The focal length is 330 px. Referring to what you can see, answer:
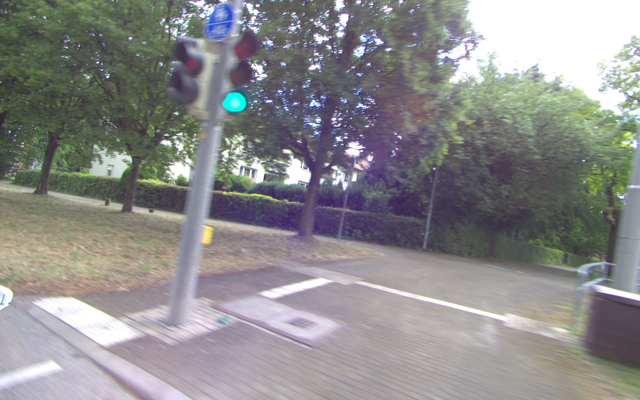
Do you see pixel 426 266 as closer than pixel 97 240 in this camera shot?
No

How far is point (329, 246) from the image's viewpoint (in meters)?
10.9

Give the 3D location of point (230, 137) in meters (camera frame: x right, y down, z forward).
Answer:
(-2.06, -1.55, 7.43)

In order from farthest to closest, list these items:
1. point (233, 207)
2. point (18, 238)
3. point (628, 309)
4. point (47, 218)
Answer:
1. point (233, 207)
2. point (47, 218)
3. point (18, 238)
4. point (628, 309)

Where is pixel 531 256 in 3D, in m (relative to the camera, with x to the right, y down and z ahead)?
(16.85, 3.64, 26.33)

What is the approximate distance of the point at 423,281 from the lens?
25.2ft

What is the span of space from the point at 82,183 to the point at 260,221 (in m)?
15.1

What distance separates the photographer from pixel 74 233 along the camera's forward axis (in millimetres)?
7239

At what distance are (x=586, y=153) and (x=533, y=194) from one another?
115 inches

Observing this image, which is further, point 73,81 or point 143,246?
point 73,81

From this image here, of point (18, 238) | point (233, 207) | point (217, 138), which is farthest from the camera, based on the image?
point (233, 207)

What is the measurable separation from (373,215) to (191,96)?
13905 millimetres

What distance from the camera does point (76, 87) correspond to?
312 inches

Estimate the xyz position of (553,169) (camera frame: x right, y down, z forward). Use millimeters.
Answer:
(11640, -1927, 16498)

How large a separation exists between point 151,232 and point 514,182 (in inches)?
654

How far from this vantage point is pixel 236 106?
3.46 m

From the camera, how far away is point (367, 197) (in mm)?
17052

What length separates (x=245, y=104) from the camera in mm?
3395

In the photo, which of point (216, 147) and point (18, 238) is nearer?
point (216, 147)

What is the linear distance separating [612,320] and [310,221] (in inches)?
320

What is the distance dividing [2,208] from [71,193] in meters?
17.2

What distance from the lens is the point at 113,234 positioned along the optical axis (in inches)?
301

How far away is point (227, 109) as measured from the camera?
3.35 metres
